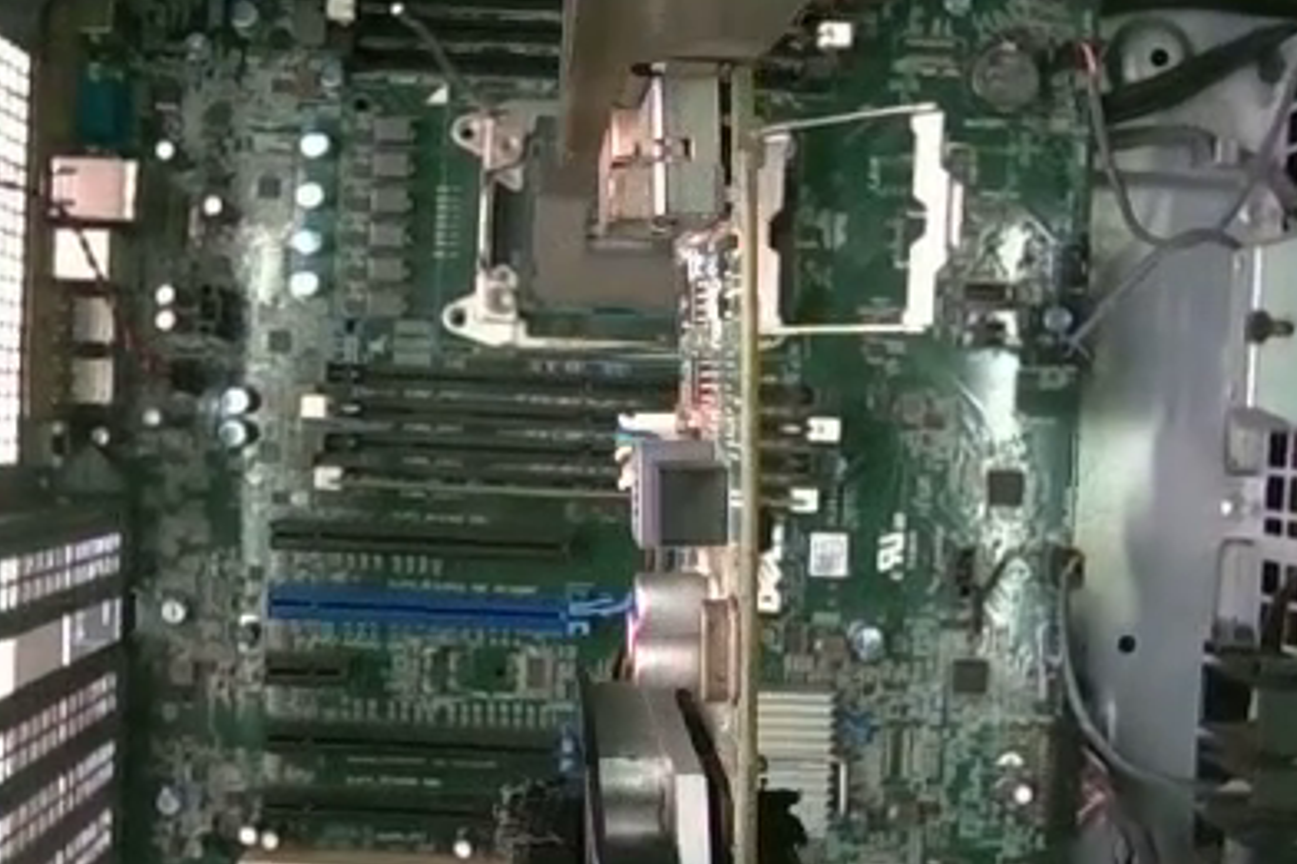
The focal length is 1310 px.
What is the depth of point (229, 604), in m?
0.396
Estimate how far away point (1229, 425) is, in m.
0.413
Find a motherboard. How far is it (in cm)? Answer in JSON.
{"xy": [375, 369], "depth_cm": 39.1}
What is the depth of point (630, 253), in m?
0.392
